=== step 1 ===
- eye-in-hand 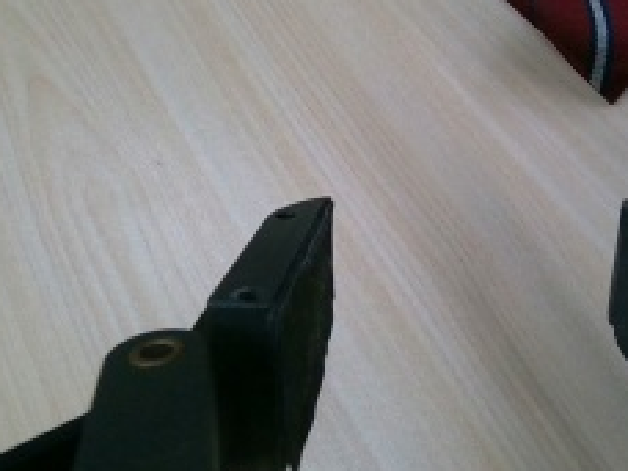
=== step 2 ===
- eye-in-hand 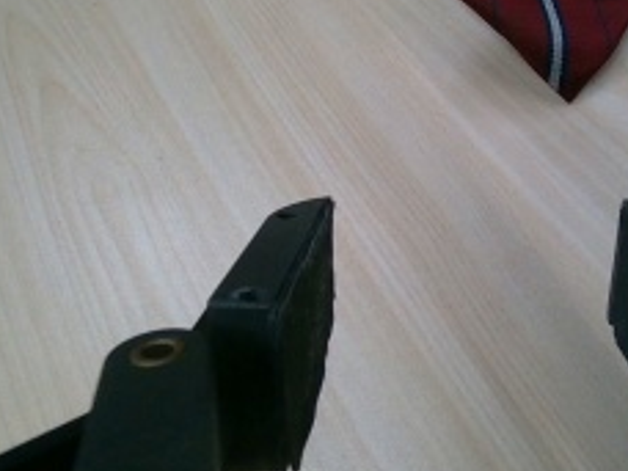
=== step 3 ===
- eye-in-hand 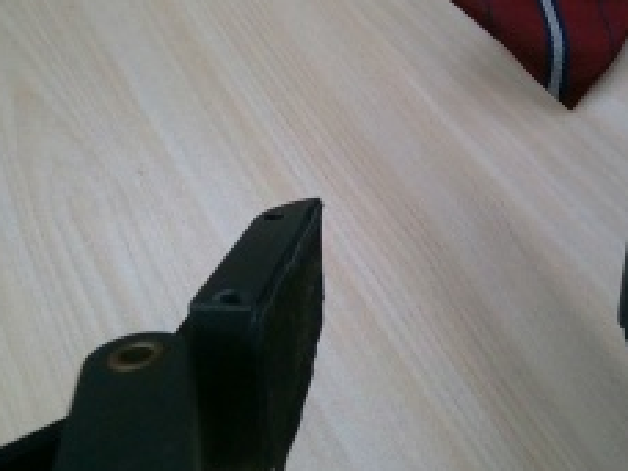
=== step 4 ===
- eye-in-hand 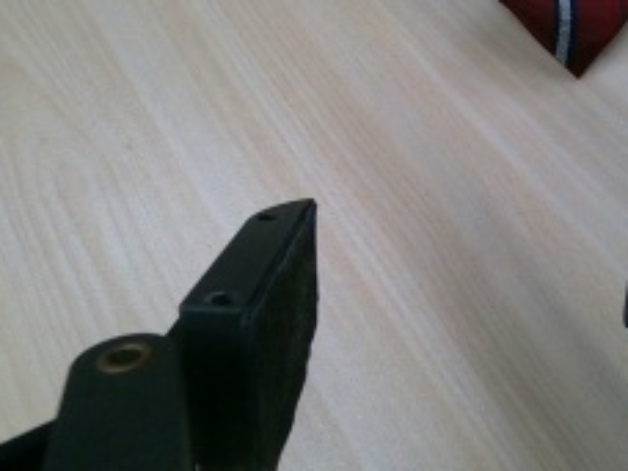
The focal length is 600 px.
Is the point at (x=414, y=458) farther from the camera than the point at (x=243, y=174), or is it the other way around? point at (x=243, y=174)
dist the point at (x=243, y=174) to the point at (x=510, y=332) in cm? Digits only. 9.4
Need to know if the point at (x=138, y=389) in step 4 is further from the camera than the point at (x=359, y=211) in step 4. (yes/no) no
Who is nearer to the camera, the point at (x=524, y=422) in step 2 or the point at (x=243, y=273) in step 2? point at (x=243, y=273) in step 2
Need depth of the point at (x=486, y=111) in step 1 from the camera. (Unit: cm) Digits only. 17.6
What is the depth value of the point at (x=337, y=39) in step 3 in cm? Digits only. 20.7
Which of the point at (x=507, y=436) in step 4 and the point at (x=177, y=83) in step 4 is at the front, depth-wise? point at (x=507, y=436) in step 4
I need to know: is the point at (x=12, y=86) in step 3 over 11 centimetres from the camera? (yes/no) yes
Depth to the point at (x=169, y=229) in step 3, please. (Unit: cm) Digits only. 20.9
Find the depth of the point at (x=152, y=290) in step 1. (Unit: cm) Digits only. 19.9
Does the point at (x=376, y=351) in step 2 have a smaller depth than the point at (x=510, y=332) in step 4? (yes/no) no
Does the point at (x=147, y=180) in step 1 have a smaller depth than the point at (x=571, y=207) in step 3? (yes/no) no
